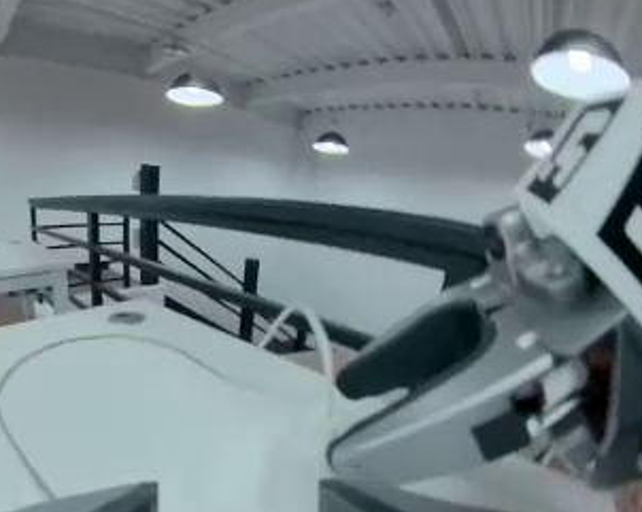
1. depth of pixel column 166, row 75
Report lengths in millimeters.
Roughly 3740 mm from the viewpoint.
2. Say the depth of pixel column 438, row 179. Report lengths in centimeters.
Close to 481.6 cm.
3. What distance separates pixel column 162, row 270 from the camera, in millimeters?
Pixel column 162, row 270 sits about 888 mm away.
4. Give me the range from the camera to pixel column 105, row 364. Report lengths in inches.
Estimated at 12.7 in.
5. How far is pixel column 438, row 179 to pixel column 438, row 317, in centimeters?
~504.9 cm
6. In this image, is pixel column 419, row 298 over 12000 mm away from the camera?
no
